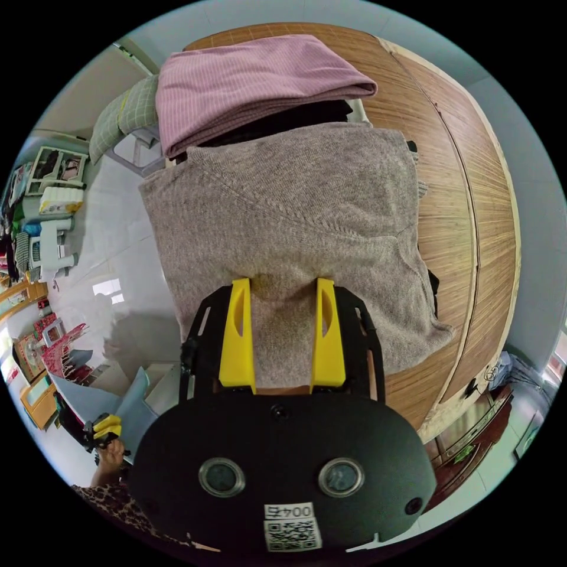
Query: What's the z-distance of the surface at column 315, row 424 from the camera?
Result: Roughly 4.1 centimetres.
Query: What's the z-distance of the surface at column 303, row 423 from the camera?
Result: Roughly 4.2 centimetres.
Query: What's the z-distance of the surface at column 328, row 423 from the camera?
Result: Roughly 4.1 centimetres.
